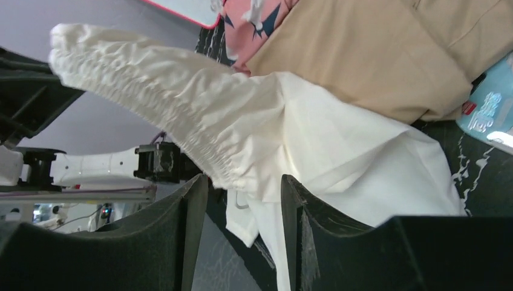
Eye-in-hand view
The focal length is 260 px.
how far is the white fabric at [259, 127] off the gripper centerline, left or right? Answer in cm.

right by 1.2

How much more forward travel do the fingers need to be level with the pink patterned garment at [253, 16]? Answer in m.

0.378

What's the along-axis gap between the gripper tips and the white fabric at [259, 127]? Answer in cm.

14.6

